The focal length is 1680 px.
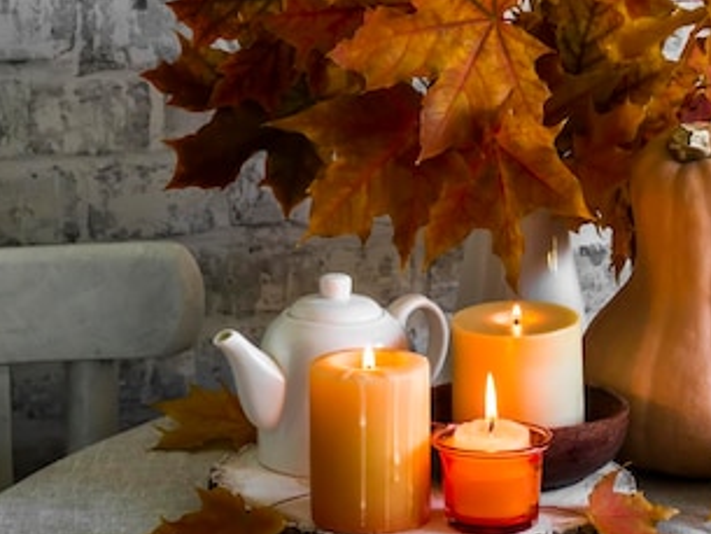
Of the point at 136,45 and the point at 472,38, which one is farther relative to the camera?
the point at 136,45

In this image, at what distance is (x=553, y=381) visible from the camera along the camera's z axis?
1.11 metres

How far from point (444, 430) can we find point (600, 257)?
65 centimetres

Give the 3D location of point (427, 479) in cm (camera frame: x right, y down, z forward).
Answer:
(5, 13, 106)

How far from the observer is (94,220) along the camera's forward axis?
1576 mm

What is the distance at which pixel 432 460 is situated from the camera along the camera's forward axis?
3.75 ft

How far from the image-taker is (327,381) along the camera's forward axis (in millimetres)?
1044

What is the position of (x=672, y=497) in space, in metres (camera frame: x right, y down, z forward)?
(0.22, 0.16, 1.16)

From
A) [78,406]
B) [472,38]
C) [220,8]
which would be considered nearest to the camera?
[472,38]

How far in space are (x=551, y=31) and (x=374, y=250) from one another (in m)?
0.48

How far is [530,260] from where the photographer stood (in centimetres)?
123

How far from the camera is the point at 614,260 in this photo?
4.39ft

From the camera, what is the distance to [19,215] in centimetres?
156

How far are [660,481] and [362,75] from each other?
0.35 m

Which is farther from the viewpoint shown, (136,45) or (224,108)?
(136,45)

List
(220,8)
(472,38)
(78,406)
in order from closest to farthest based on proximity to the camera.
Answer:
(472,38)
(220,8)
(78,406)

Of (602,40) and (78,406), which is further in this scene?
(78,406)

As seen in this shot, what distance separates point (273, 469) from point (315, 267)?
1.64 ft

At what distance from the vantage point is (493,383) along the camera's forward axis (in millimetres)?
1082

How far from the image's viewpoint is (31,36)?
1.52 meters

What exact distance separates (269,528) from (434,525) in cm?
10

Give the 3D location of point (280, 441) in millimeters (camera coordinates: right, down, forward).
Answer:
(-50, 117, 1138)

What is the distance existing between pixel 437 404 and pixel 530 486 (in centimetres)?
15
